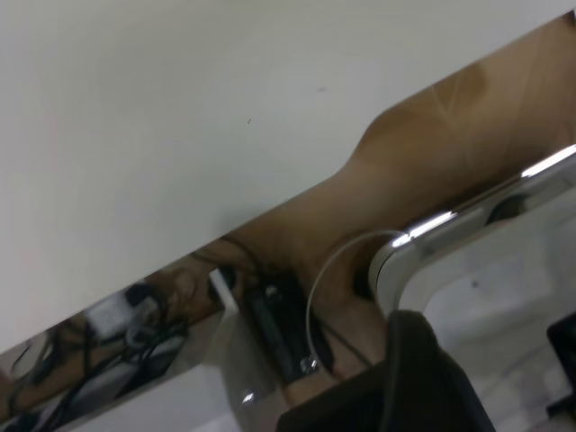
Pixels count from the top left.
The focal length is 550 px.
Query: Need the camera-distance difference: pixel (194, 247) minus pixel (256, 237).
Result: -0.94m.
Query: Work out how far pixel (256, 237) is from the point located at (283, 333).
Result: 0.24m.
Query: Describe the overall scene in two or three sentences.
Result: A large, plain white surface fills the upper left, with a brown surface running diagonally beside it. Dark cables and a black elongated device lie along the lower left, with a thin white cable curving nearby. At the right is a pale container with a shiny rim, and black gripper parts reach in from the bottom and right edges.
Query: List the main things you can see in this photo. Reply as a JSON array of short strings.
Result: ["large white surface", "brown surface", "white cable", "tangled dark cables", "black elongated device", "pale container with a shiny rim", "black gripper parts"]
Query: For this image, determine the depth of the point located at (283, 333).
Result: 1.31m.
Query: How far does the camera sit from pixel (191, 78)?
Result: 0.41m.
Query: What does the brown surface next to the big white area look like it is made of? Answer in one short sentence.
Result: It looks like it is made of wood or a wood-like material.
